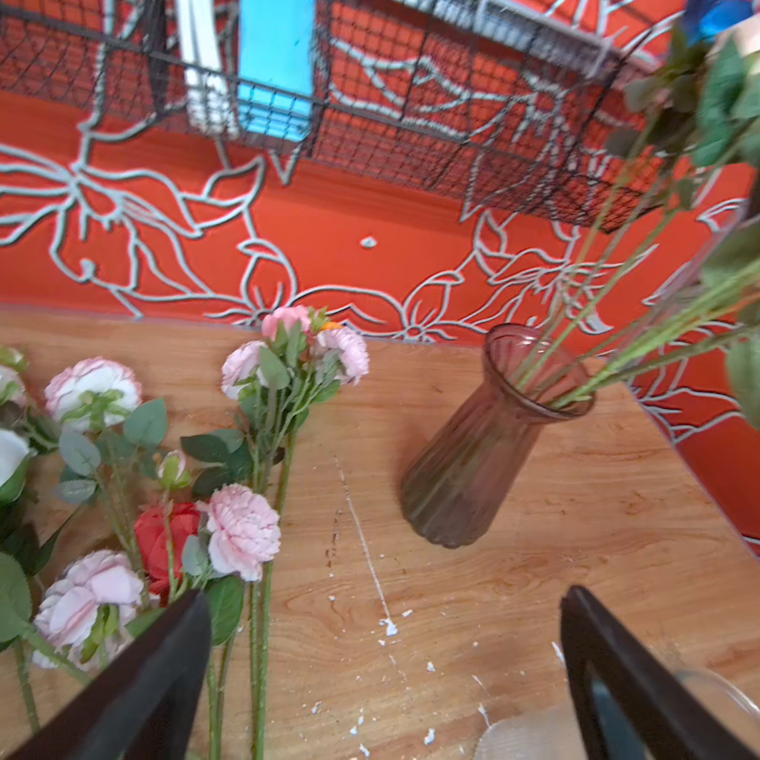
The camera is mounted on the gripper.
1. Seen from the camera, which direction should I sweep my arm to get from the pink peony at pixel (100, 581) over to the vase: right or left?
Right
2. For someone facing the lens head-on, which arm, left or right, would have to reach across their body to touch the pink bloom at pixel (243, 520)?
Left
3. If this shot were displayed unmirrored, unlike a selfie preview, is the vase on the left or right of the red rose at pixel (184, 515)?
Right
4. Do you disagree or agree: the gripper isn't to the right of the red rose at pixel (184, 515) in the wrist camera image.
Disagree
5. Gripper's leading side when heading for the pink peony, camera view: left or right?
Left
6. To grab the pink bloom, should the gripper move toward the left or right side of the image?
Left
